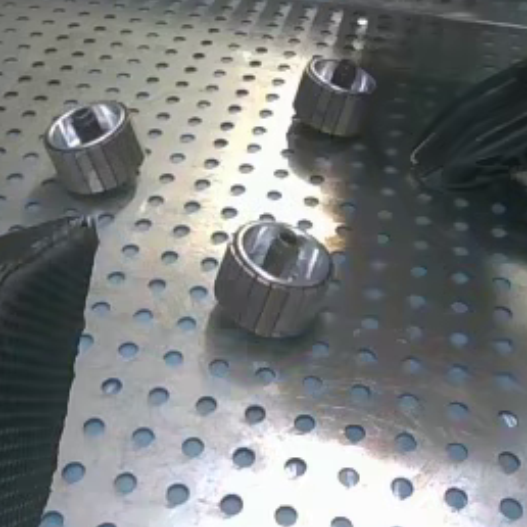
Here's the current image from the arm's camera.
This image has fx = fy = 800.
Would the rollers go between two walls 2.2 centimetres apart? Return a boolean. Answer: false
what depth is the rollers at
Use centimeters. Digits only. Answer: 25.2
